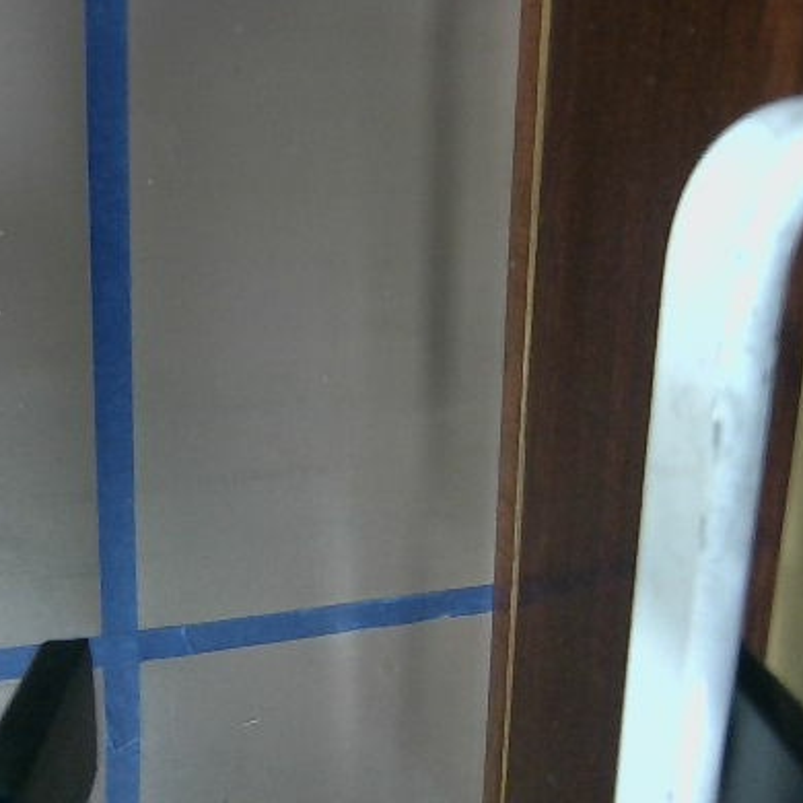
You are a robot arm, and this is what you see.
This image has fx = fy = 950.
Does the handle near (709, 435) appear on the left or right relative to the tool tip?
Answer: right
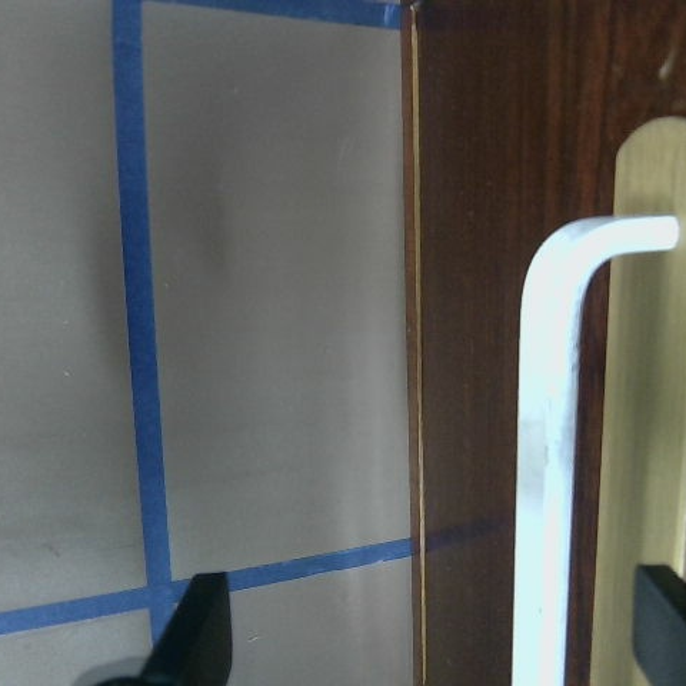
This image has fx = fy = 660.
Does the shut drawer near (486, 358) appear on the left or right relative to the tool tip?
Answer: right
